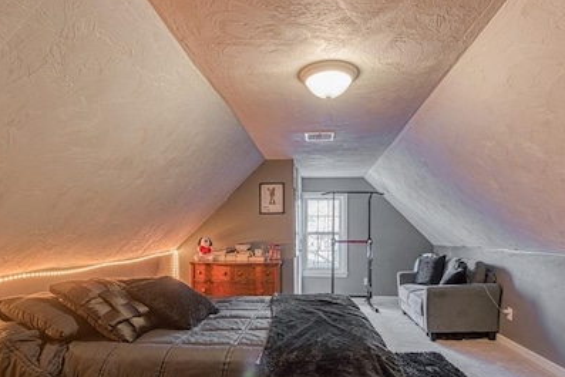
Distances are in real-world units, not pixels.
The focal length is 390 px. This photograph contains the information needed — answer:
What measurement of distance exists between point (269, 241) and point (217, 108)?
254cm

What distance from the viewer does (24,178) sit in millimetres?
1981

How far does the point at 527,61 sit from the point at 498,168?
1.13m

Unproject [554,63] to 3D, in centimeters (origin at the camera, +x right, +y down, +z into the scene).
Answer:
(126, -57, 185)

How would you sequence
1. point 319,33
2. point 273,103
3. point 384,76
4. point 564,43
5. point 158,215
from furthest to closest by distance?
point 158,215
point 273,103
point 384,76
point 319,33
point 564,43

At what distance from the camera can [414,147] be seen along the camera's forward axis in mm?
3953

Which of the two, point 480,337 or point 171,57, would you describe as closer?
point 171,57

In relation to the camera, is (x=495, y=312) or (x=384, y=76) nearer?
(x=384, y=76)

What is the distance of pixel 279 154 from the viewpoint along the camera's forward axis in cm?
503

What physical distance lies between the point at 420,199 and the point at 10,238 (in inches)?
178

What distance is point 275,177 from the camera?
209 inches

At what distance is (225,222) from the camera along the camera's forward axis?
533 cm

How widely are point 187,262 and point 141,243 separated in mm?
1275

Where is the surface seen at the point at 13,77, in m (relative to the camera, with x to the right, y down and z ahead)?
(-1.00, -0.40, 1.53)

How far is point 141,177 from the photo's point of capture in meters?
3.00

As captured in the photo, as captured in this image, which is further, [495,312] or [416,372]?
[495,312]

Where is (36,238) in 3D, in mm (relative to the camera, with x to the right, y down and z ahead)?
(-1559, 328, 2493)

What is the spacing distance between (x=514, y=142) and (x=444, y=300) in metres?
2.49

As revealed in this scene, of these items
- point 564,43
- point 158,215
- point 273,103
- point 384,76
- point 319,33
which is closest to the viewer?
point 564,43

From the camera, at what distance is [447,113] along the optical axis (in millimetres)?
2952

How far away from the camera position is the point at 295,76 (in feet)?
8.47

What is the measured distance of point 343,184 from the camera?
7351 mm

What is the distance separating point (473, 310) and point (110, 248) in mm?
3988
